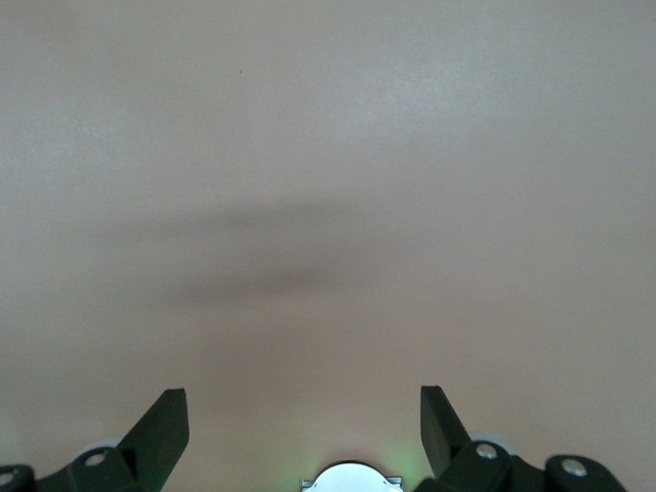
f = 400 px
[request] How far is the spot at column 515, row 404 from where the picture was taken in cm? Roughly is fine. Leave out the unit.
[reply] 68
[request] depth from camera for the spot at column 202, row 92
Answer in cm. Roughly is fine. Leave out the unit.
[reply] 58
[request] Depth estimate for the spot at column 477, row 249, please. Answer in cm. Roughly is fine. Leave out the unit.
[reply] 61
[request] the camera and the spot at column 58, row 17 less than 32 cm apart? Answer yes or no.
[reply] no
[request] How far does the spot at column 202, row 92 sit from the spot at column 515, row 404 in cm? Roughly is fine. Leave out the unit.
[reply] 71
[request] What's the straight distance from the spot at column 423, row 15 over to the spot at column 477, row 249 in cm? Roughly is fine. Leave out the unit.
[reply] 34
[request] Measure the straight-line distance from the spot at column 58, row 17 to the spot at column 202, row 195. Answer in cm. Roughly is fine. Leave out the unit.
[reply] 31
